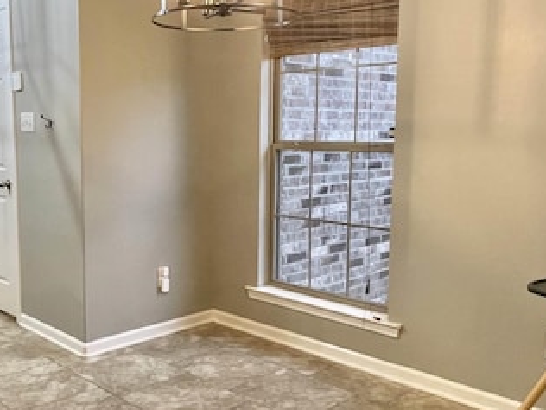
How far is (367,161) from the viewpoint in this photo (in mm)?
3390

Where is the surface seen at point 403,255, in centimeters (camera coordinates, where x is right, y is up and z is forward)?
(64, -25, 320)

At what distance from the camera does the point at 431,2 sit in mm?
2994

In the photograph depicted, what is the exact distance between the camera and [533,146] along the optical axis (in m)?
2.78

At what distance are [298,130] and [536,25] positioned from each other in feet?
4.41

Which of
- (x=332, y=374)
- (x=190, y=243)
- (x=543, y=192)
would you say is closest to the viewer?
(x=543, y=192)

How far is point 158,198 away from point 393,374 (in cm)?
164

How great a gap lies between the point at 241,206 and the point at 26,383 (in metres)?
1.63

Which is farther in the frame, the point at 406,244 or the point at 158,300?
the point at 158,300

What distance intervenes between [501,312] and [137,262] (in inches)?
76.6

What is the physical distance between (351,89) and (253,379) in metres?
1.62

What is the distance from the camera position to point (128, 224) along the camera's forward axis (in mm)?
3531

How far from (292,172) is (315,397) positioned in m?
1.32

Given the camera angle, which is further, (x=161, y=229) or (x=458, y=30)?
(x=161, y=229)

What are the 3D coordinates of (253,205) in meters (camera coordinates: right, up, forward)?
(-0.13, 0.00, 3.79)

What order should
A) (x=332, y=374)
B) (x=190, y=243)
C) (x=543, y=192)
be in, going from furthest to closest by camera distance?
(x=190, y=243) → (x=332, y=374) → (x=543, y=192)

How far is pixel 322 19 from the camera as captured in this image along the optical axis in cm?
338

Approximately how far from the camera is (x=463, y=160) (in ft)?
9.75

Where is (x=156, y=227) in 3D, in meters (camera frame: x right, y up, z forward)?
(-0.72, -0.14, 3.70)

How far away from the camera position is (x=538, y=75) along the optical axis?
275 cm

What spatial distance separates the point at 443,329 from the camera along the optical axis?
310 cm

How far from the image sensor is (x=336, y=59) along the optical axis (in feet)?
11.3
